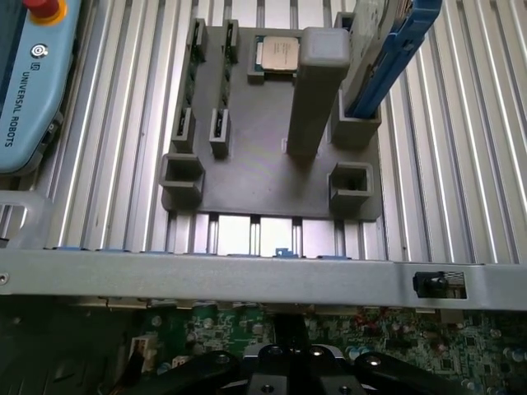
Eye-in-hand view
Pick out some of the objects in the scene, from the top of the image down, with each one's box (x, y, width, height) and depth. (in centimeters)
1. silver metal server chassis: [0, 0, 527, 310]; 30.2 cm
2. CPU processor chip: [259, 36, 41, 36]; 34.3 cm
3. green circuit board: [142, 304, 385, 91]; 25.2 cm

